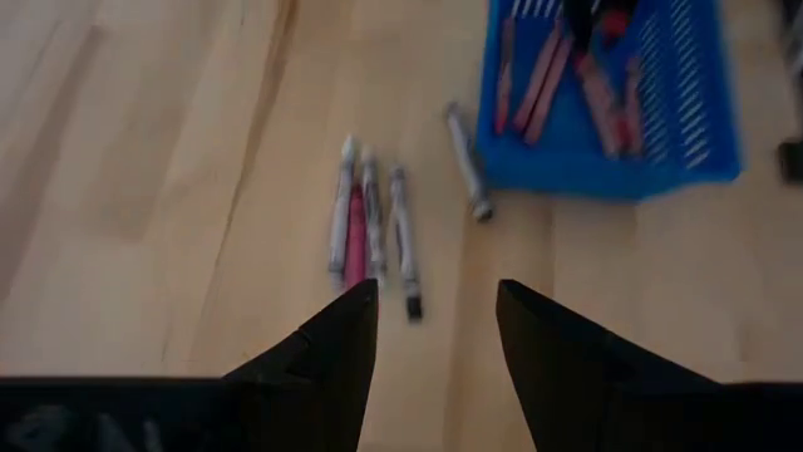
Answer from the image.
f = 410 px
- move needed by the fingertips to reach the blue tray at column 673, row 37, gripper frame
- 14.2 centimeters to the right, 8.0 centimeters up and 15.6 centimeters forward
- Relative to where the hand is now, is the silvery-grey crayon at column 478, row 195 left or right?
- Right
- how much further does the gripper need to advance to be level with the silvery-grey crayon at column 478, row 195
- About 12.5 centimeters
